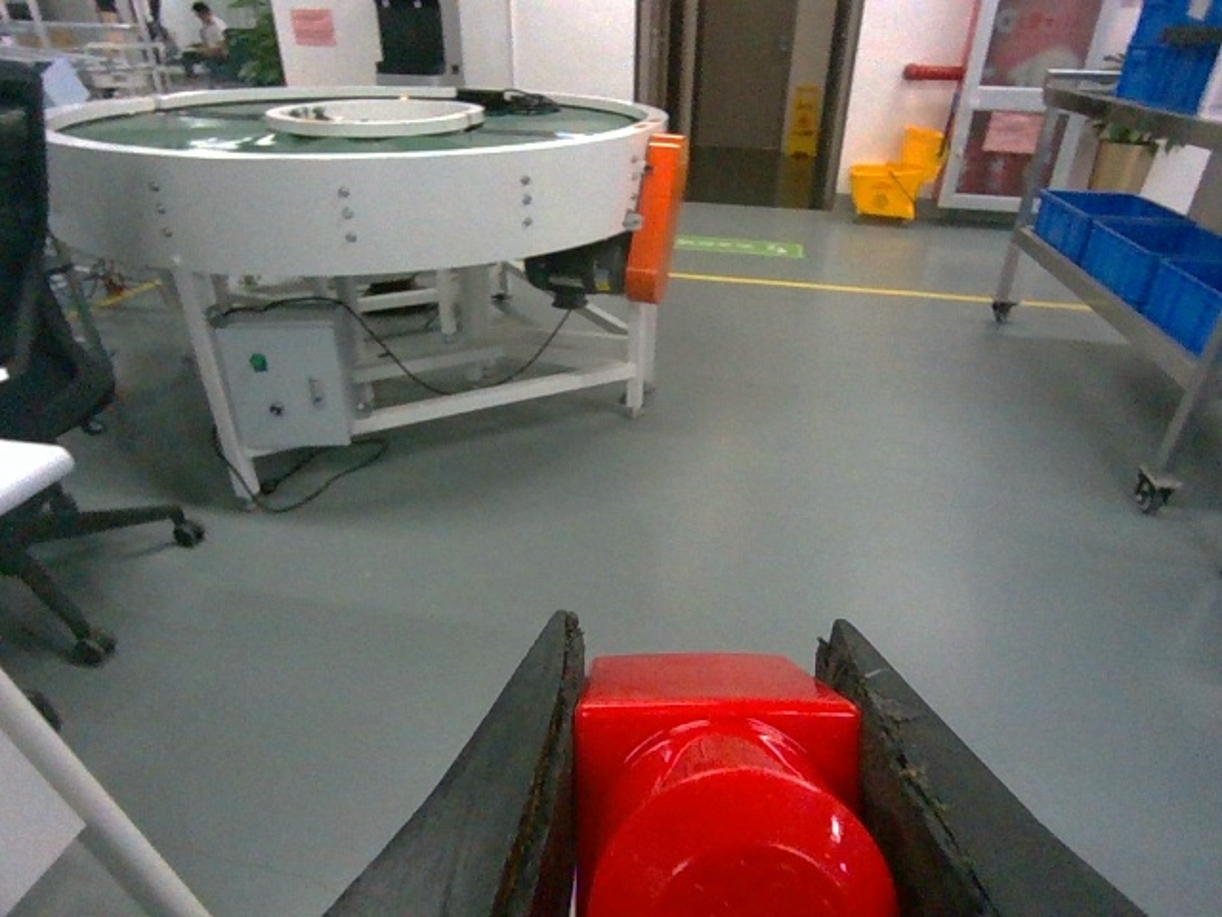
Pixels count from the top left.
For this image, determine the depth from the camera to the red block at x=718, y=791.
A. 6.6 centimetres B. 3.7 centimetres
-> A
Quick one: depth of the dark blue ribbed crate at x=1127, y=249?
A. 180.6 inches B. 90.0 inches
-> B
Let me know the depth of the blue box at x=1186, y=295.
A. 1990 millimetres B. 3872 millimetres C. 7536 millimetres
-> A
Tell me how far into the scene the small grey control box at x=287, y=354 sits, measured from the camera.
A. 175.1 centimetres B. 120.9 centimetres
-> A
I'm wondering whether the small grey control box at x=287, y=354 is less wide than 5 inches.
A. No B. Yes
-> A
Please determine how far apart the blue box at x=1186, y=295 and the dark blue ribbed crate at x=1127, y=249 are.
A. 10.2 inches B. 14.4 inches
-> B
